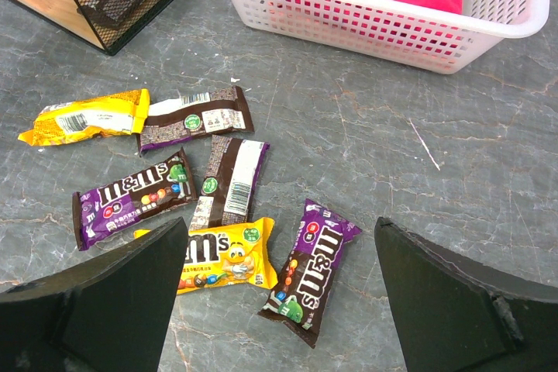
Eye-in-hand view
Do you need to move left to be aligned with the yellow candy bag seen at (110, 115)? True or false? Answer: true
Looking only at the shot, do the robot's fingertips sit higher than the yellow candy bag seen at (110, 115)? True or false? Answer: false
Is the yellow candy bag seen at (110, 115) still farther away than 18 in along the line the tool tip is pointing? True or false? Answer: false
